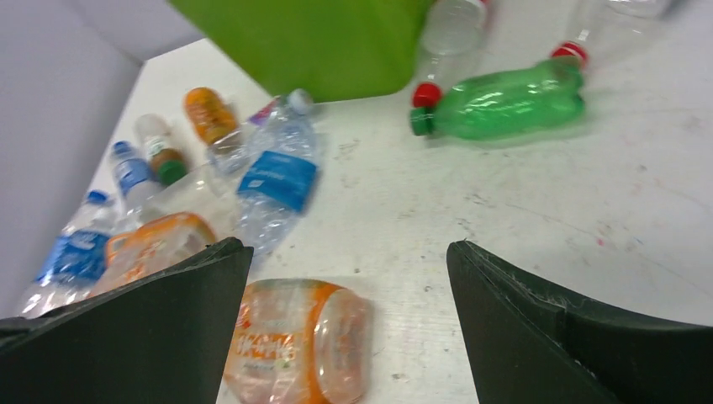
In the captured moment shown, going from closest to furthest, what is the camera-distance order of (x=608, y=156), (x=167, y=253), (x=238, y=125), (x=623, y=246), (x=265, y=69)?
(x=623, y=246) → (x=608, y=156) → (x=167, y=253) → (x=265, y=69) → (x=238, y=125)

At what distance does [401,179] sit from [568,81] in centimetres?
18.2

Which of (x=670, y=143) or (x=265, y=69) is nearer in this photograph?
(x=670, y=143)

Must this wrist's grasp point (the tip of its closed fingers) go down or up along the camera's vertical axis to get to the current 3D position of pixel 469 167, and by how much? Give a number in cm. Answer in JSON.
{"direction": "up", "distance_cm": 5.4}

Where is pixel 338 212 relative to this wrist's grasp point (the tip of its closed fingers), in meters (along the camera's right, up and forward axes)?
(-0.015, 0.005, 0.277)

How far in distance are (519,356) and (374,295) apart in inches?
11.09

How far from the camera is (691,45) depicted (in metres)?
0.33

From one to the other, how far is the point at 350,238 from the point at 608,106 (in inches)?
11.18

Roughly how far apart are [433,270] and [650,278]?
166 mm

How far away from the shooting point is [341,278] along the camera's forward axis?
0.39 metres

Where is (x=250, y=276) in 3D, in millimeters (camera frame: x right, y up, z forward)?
(-125, -91, 443)

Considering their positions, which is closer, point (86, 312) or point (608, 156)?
point (86, 312)

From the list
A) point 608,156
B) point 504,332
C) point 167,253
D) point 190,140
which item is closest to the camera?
point 504,332

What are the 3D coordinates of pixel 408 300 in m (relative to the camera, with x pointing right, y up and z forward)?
(0.051, -0.094, 0.346)

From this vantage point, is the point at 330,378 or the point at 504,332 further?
the point at 330,378

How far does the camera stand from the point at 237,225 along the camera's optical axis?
0.44 m

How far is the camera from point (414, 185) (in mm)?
397

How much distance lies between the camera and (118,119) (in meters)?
0.84

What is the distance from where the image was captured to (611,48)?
1.191 feet

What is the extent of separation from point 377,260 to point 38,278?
0.54m

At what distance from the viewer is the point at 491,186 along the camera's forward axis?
357mm

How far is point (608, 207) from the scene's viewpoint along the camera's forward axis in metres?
0.30

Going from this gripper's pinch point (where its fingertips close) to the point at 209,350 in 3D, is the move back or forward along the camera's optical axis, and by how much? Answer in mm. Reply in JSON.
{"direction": "back", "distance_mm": 37}

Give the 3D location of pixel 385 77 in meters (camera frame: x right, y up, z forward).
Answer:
(0.038, 0.151, 0.443)

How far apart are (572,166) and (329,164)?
0.27 meters

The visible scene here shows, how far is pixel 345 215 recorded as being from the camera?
1.379 ft

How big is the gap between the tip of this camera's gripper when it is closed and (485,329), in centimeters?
6.2
